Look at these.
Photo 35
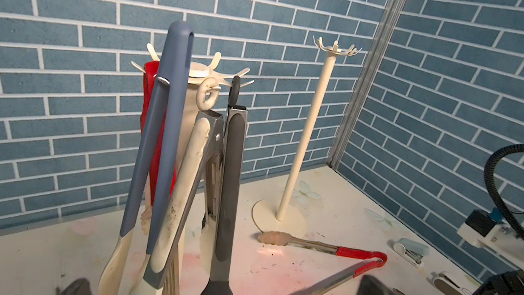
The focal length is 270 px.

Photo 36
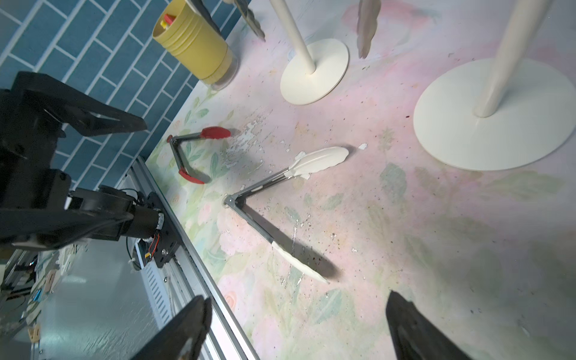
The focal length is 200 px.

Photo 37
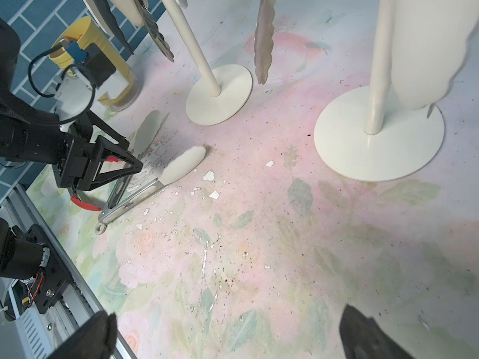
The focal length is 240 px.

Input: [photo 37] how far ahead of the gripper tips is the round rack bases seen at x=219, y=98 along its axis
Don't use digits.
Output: four hundred thirteen millimetres
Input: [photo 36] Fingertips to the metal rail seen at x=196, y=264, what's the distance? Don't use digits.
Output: three hundred fifty millimetres
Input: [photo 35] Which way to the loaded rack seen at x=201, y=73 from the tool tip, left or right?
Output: left
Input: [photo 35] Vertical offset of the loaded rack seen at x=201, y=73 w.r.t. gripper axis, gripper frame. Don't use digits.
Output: up thirty-two millimetres
